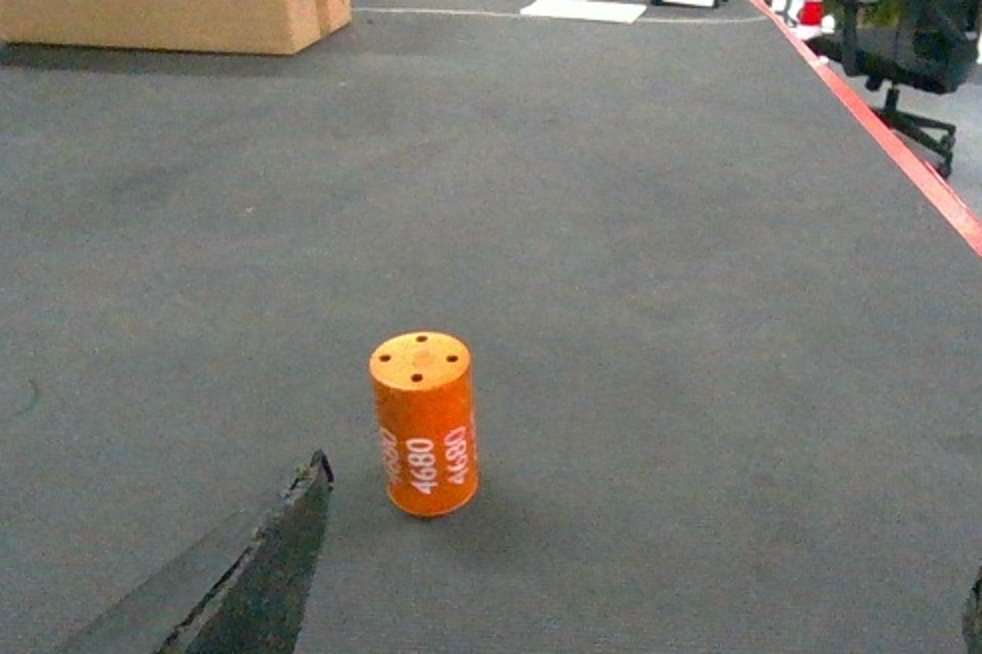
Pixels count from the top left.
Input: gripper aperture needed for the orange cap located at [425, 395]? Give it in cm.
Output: 4 centimeters
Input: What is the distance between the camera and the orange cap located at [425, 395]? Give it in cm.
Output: 35 centimeters
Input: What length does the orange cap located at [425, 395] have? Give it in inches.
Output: 4 inches
